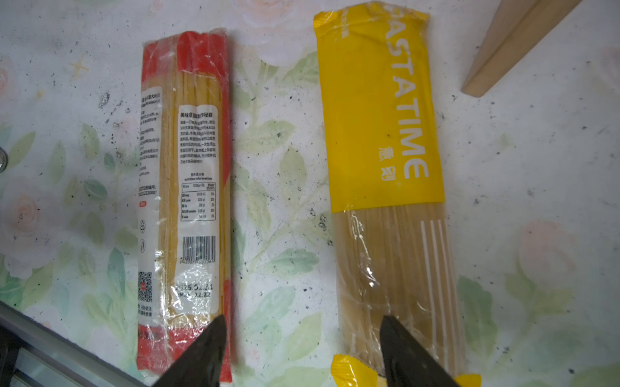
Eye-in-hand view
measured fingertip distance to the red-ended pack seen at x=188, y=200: 140 mm.
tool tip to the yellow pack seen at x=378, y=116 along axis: 98 mm.
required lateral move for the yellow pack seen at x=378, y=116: Right.
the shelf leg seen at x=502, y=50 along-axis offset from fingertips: 88 mm.
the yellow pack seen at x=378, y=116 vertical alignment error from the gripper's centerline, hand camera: Up: 71 mm.
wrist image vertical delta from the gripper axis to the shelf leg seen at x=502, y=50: Up: 106 mm.
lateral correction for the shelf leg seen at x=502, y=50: Right: 118 mm.
